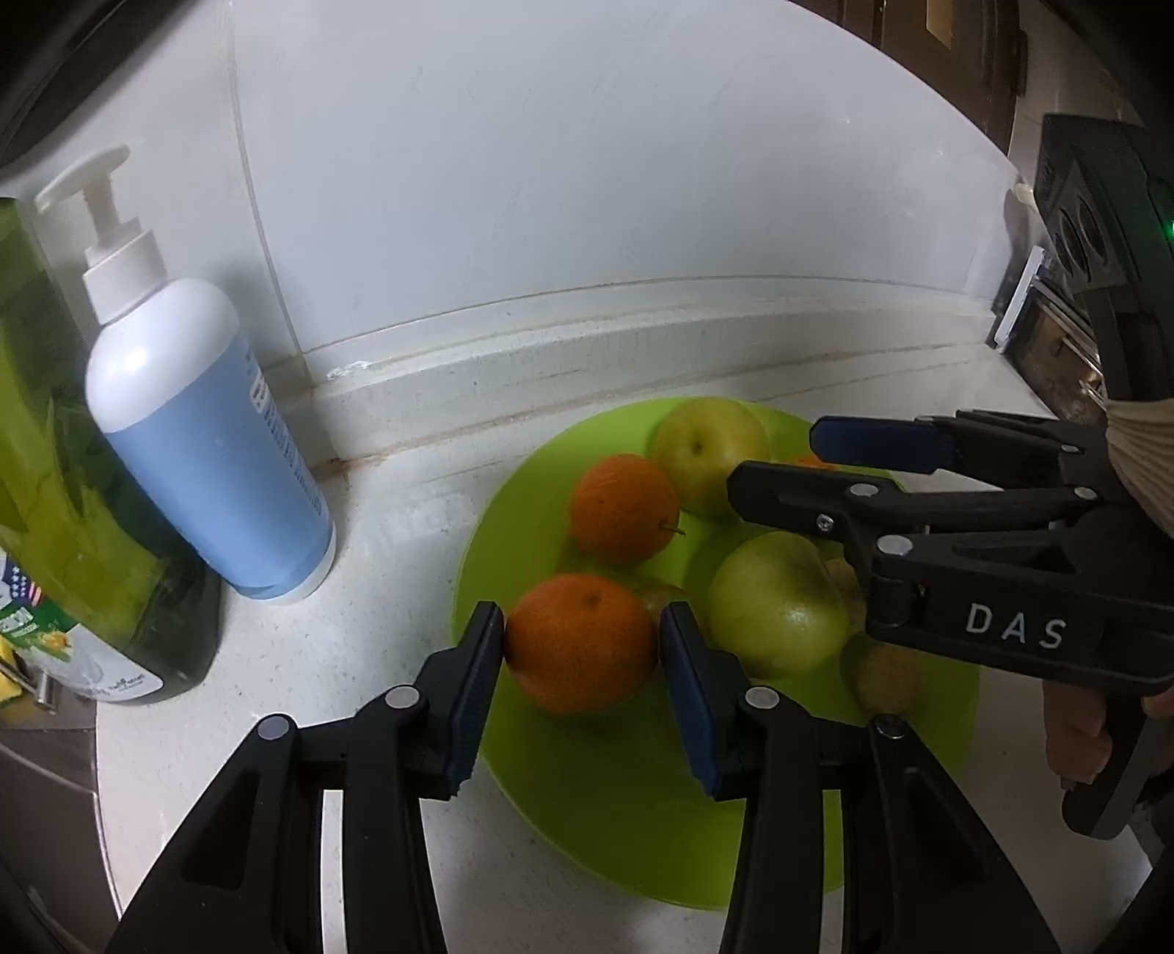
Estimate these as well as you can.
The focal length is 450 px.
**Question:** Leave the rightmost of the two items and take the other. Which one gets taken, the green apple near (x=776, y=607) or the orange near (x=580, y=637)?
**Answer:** the orange

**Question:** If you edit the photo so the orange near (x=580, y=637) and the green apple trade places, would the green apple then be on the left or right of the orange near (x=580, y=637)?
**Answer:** left

